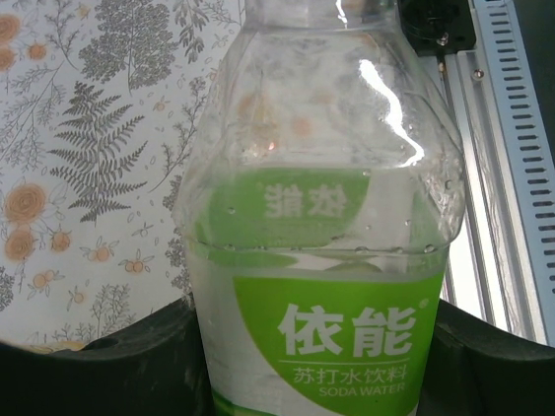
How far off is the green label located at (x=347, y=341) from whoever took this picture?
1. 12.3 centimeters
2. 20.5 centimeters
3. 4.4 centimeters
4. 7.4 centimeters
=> 4
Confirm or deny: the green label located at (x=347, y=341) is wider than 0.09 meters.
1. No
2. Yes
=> 1
